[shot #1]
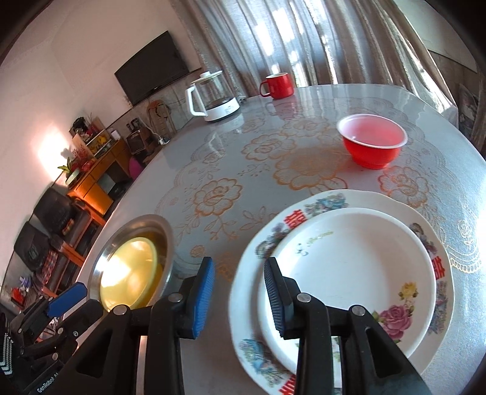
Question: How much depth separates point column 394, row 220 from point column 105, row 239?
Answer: Around 24.0 centimeters deeper.

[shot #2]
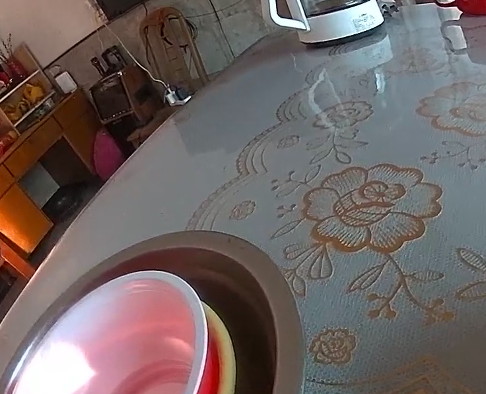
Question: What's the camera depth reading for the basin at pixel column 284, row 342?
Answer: It's 12.4 centimeters away.

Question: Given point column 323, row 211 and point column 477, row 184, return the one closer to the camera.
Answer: Point column 477, row 184, it seems.

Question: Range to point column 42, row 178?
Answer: The depth is 293.9 centimeters.

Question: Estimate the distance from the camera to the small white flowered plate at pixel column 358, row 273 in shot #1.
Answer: Somewhere near 13.8 centimeters.

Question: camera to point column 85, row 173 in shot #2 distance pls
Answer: 291.5 centimeters.

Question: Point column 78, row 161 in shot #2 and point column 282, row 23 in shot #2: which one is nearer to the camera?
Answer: Point column 282, row 23 in shot #2 is closer.

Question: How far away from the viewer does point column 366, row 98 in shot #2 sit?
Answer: The camera is 37.6 centimeters from point column 366, row 98 in shot #2.

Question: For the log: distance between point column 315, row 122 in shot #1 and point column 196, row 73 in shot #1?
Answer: About 183.0 centimeters.

